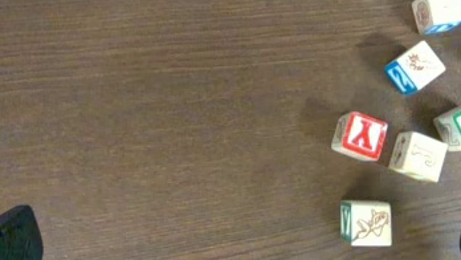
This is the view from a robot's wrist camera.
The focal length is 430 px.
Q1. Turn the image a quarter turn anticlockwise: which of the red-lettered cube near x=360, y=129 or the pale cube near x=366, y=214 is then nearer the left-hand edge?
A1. the red-lettered cube

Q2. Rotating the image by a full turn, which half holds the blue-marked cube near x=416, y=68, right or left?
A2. right

